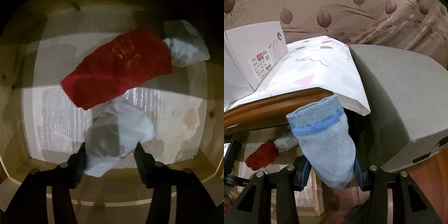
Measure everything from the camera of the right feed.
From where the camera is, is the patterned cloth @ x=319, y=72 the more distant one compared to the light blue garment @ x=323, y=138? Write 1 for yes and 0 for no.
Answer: 1
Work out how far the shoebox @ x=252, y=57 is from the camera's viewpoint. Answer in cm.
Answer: About 11.4 cm from the camera.
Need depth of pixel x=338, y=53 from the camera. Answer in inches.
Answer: It's 8.3 in away.
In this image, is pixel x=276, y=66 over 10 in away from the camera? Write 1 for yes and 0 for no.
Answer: 0
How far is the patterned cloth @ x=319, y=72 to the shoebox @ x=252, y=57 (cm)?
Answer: Somewhere around 12.1 cm.
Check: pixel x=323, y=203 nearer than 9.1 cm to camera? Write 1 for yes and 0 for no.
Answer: 0
